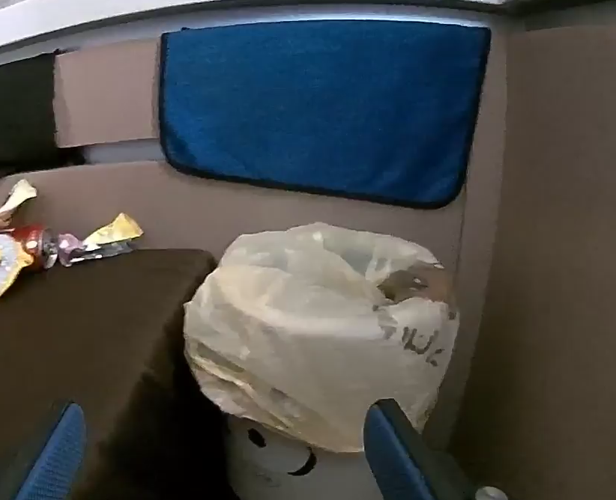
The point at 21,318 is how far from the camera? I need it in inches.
~15 in

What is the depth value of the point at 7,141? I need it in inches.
~20 in

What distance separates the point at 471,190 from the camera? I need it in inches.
~21 in

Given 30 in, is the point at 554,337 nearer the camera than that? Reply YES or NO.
YES

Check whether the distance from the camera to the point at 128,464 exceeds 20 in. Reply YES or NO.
NO

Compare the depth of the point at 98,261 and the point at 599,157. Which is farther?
the point at 98,261

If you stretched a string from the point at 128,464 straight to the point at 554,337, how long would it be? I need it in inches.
~15 in

